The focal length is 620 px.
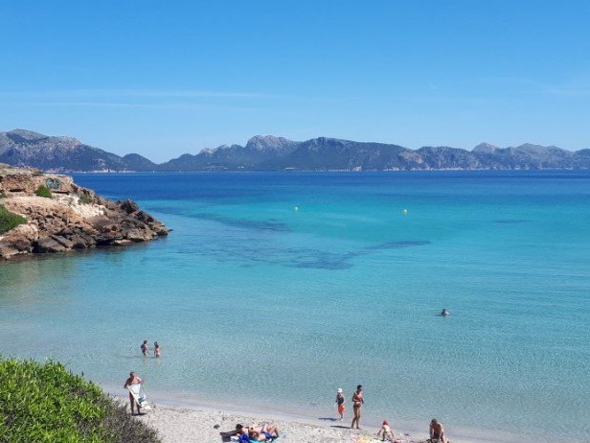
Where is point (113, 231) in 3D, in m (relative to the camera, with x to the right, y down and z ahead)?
(-14.19, 0.79, 49.36)

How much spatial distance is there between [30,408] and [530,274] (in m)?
29.7

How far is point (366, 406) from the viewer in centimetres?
1726

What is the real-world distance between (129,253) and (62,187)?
1287 centimetres

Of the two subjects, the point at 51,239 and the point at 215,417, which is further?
the point at 51,239

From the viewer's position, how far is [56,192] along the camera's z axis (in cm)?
5235

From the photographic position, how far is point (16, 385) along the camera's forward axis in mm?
10024

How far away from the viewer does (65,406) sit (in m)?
9.95

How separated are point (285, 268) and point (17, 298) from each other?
14.6 m

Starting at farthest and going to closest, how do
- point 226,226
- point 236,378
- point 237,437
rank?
point 226,226, point 236,378, point 237,437

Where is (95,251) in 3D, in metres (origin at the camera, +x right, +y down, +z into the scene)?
(-14.36, 2.18, 45.42)

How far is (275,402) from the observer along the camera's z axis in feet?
58.0

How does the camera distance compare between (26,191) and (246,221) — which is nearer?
(26,191)

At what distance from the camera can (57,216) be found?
159 feet

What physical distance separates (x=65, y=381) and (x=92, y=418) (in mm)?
1276

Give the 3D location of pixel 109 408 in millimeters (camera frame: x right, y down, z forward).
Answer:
(-3287, 3328, 11184)

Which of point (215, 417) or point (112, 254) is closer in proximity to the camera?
point (215, 417)

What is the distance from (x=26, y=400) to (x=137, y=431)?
7.48 ft

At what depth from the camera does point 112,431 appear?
33.9 ft

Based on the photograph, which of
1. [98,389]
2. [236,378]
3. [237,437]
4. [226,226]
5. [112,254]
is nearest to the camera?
[98,389]

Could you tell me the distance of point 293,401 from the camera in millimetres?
17728

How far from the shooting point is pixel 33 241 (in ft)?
146

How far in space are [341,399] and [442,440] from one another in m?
2.97
